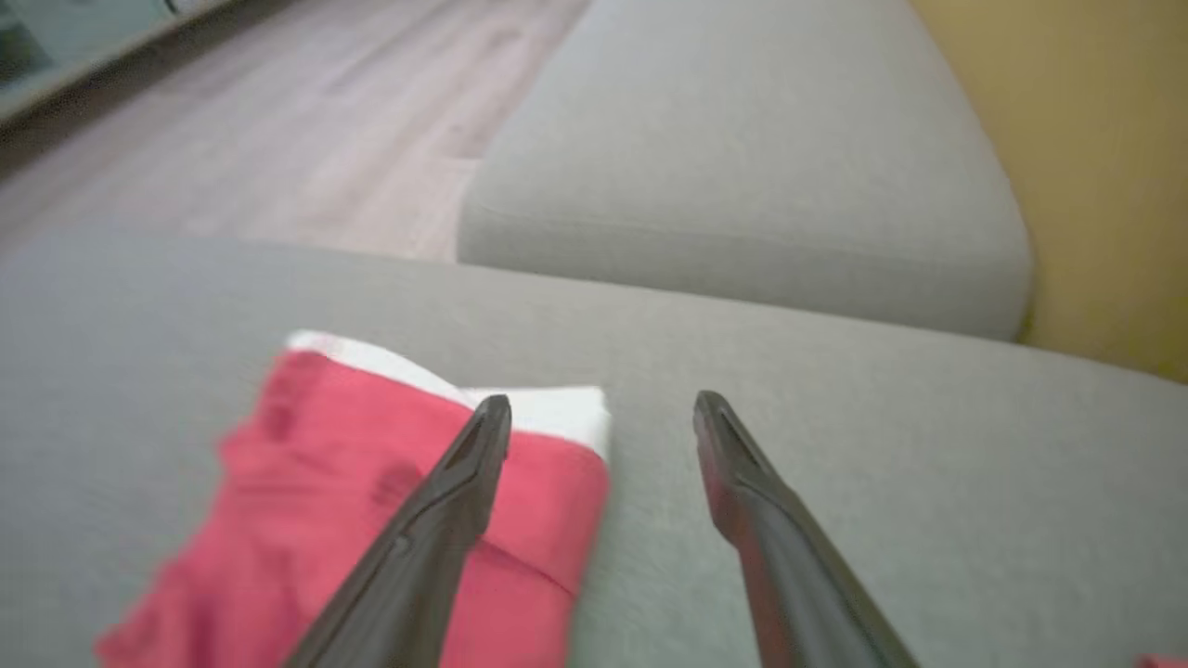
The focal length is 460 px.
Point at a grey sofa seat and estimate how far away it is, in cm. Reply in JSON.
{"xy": [740, 156], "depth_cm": 41.9}
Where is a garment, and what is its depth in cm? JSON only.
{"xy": [356, 420], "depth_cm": 19.2}
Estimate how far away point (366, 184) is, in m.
1.093
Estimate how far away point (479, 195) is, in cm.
45.2
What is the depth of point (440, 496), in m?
0.079
